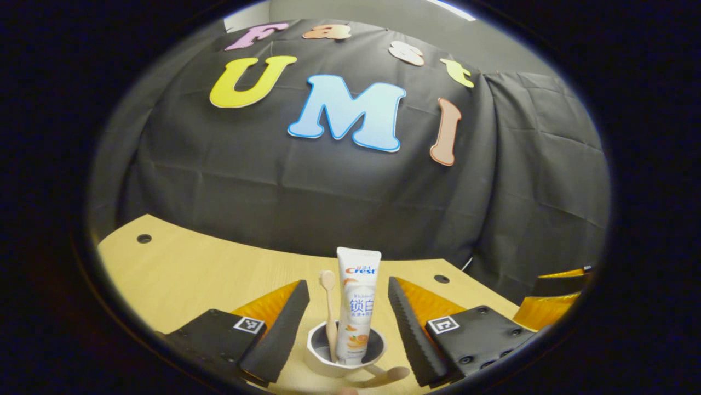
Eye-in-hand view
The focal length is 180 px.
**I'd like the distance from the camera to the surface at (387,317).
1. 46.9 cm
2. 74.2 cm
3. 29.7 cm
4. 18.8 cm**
3

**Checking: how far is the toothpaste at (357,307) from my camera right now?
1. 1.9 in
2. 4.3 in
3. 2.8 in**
2

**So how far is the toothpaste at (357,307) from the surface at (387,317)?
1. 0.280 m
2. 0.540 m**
1

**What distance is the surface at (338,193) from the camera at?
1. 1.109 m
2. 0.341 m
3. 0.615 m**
3

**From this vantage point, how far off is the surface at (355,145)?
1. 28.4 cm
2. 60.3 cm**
2

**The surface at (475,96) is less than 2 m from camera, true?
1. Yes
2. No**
1

